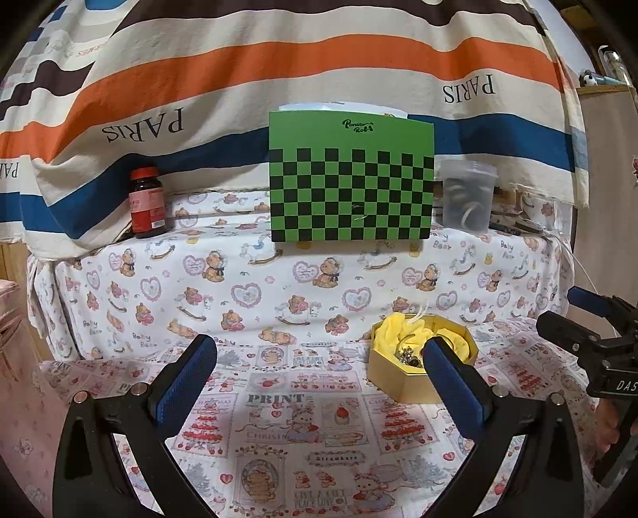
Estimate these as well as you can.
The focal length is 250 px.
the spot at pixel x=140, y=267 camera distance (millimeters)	253
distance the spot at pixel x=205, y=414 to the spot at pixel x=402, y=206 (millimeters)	284
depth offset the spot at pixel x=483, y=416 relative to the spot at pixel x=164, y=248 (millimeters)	-202
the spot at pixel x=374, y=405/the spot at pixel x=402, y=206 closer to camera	spot at pixel x=374, y=405
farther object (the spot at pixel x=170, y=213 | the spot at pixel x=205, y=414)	spot at pixel x=170, y=213
